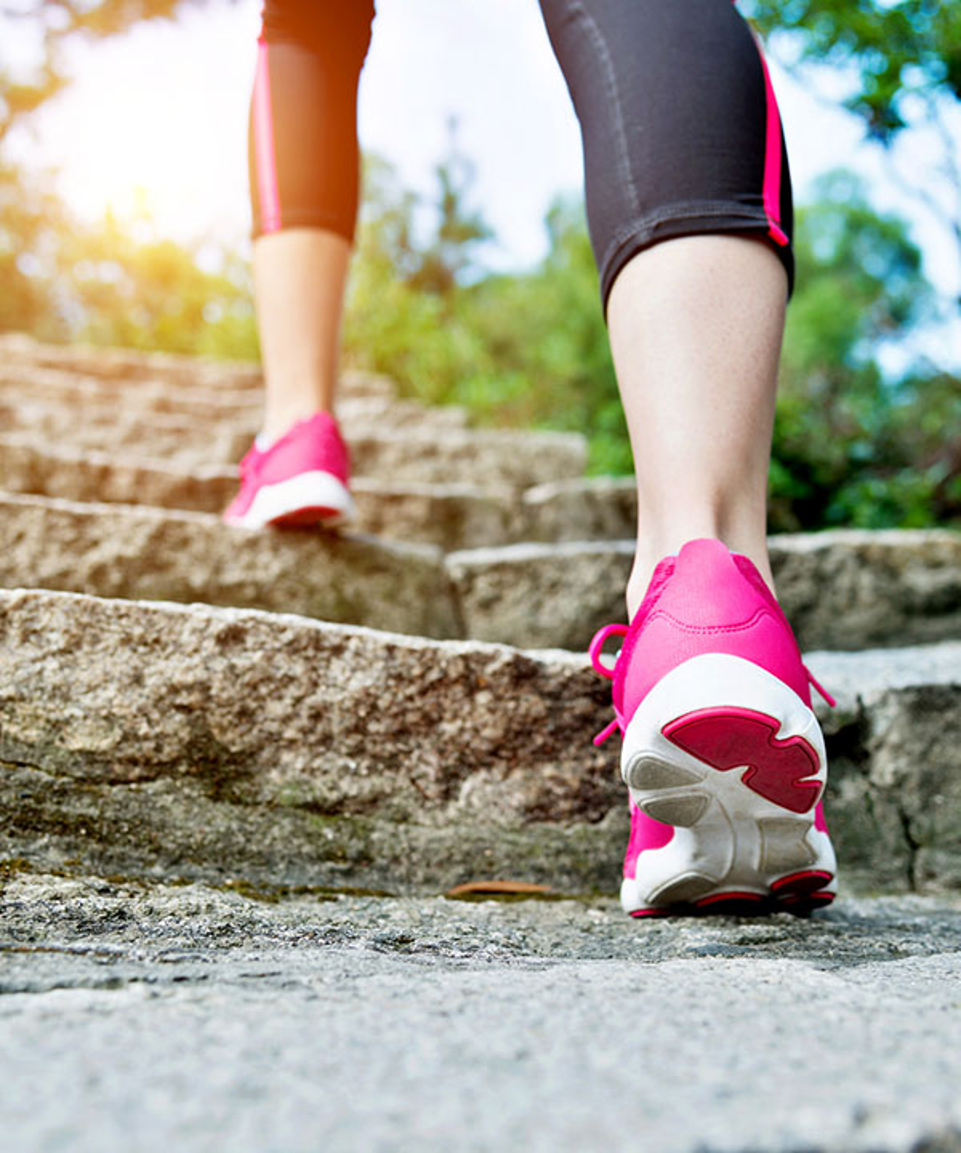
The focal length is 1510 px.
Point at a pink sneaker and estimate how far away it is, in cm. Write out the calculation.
Position in the image: (716, 745)
Opposite edges: (691, 543), (739, 911)
Apparent size = sqrt((739 - 691)**2 + (911 - 543)**2) = 371 px
Physical size ~ 17.0 cm
Distance = focal length * physical size / apparent size = 1510 * 17.0 / 371 = 69.2 cm
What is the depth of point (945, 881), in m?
0.851
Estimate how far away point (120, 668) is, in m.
0.769
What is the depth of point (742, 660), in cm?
66.5
